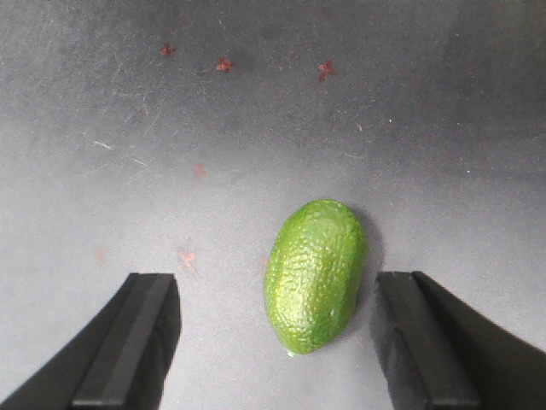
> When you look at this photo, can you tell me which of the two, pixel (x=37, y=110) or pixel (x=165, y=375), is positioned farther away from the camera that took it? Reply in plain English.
Pixel (x=37, y=110).
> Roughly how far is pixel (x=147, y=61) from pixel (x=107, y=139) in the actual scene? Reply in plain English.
It comes to 6.5 centimeters.
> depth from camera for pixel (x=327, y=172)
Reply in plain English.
Estimated at 26.9 centimeters.
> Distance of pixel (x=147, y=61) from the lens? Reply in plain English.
Looks like 31.7 centimeters.
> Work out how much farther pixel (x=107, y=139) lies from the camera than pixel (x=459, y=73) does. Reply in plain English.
Approximately 4.4 centimeters.
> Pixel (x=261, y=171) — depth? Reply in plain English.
I'd say 27.9 centimeters.
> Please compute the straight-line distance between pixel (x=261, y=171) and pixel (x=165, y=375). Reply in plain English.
It comes to 16.7 centimeters.
